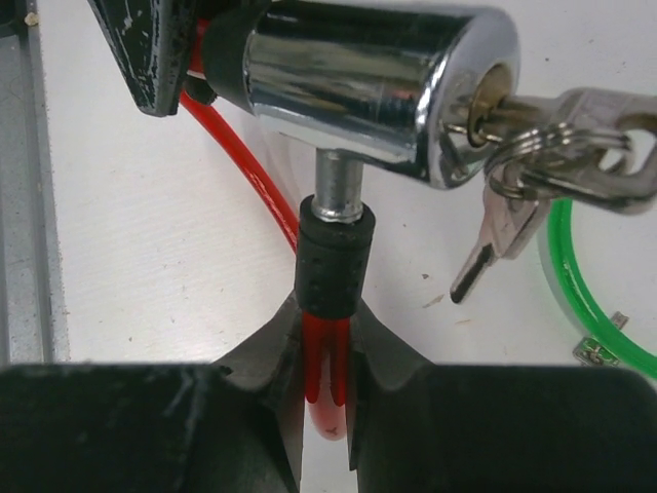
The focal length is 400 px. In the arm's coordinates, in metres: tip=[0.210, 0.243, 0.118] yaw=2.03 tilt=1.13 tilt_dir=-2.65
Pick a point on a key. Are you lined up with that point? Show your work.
Key: pixel (511, 220)
Going straight down, the gripper lands at: (326, 296)
Error right in the picture ≈ 0.035 m
Error up in the picture ≈ 0.001 m
Picture right, in the arm's axes = (cos(yaw), sin(yaw)) = (cos(2.03), sin(2.03)) = (-0.443, 0.896)
Picture up, in the arm's axes = (-sin(yaw), cos(yaw)) = (-0.896, -0.443)
Move = error right × picture right + error up × picture up = 0.035 × (-0.443, 0.896) + 0.001 × (-0.896, -0.443) = (-0.016, 0.031) m
Goal = tip + move = (0.210, 0.243) + (-0.016, 0.031) = (0.194, 0.274) m
Distance to move = √((-0.016)² + 0.031²) = 0.035 m
Lined up (within 0.02 m)? 0.035 ≥ 0.02, so no
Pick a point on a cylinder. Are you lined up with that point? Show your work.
Cylinder: pixel (375, 82)
Going straight down, the gripper lands at: (326, 296)
Error right in the picture ≈ 0.012 m
Error up in the picture ≈ 0.018 m
Picture right, in the arm's axes = (cos(yaw), sin(yaw)) = (cos(2.03), sin(2.03)) = (-0.443, 0.896)
Picture up, in the arm's axes = (-sin(yaw), cos(yaw)) = (-0.896, -0.443)
Move = error right × picture right + error up × picture up = 0.012 × (-0.443, 0.896) + 0.018 × (-0.896, -0.443) = (-0.021, 0.003) m
Goal = tip + move = (0.210, 0.243) + (-0.021, 0.003) = (0.189, 0.246) m
Distance to move = √((-0.021)² + 0.003²) = 0.021 m
Lined up (within 0.02 m)? 0.021 ≥ 0.02, so no
